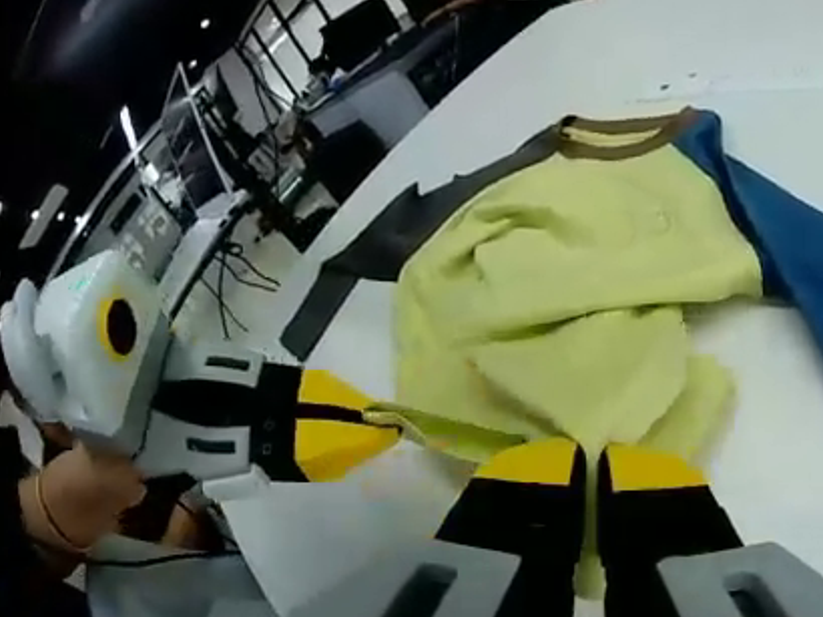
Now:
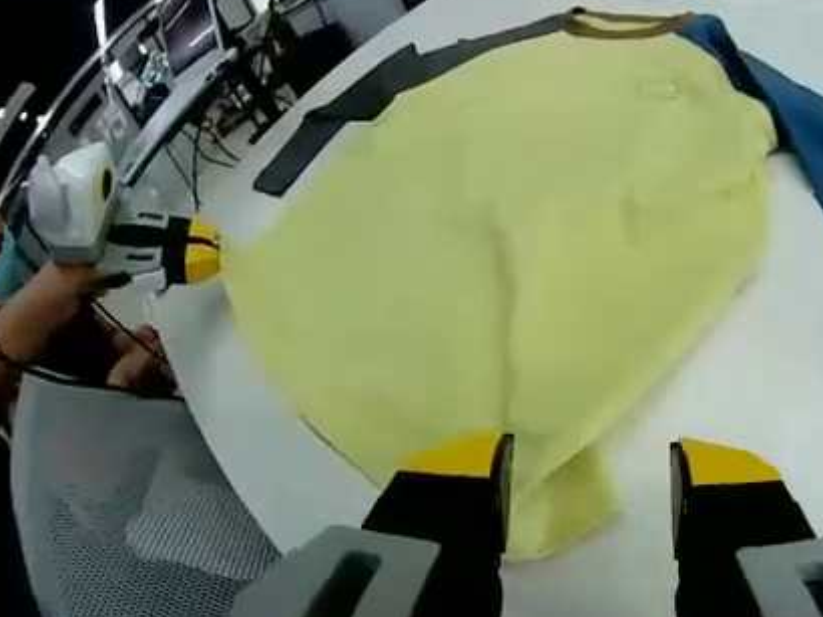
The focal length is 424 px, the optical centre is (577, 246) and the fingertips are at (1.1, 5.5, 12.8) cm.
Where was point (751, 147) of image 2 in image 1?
[749, 300]
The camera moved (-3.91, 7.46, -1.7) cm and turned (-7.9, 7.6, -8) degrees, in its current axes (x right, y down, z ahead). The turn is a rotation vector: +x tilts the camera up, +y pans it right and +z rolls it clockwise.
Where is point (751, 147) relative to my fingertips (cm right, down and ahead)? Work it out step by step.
Match in image 1: (749, 300)
Lens distortion: too large to triangulate
Depth by eye ≈ 22.2 cm
Right of the camera ≈ 9.9 cm
Down from the camera ≈ -5.6 cm
Offset = (right, down, depth) − fingertips = (9.9, -5.6, 22.2) − (1.1, 5.5, 12.8) = (8.8, -11.1, 9.4) cm
Would closing now pinch that exact spot? no
